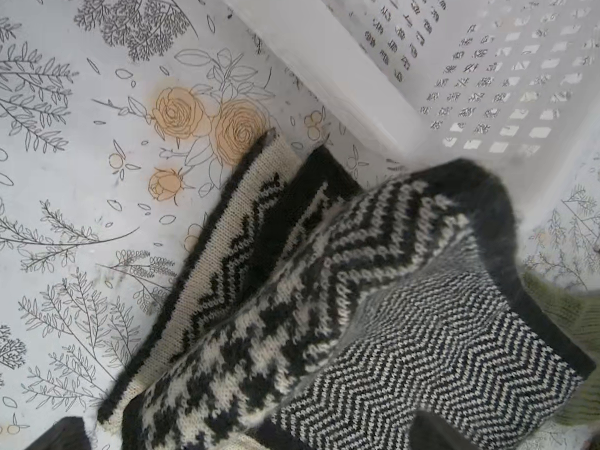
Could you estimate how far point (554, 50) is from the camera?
~21.7 centimeters
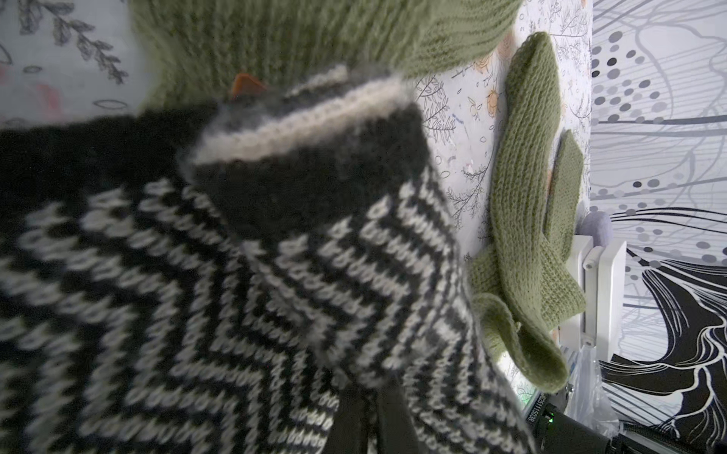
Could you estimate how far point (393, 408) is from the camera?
~6.9 centimeters
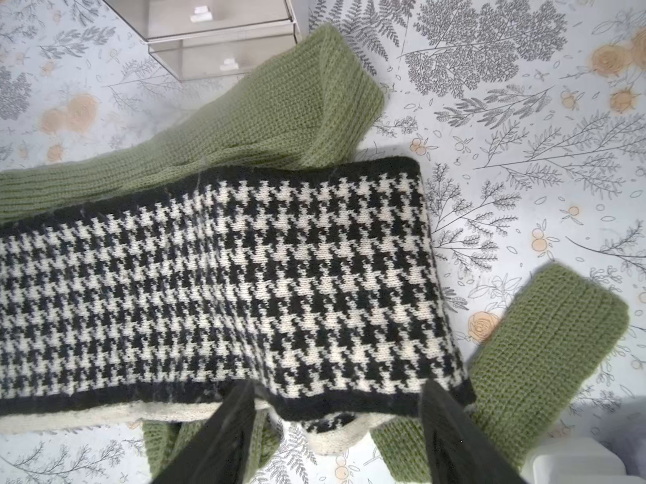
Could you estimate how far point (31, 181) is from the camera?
~34.7 centimeters
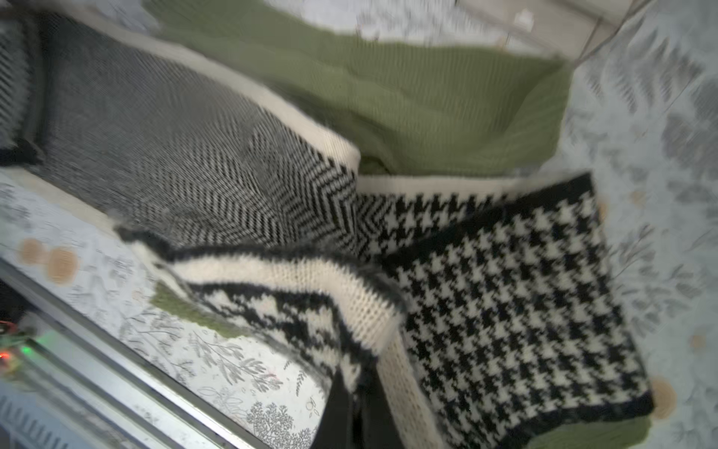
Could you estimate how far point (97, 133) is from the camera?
~29.4 centimeters
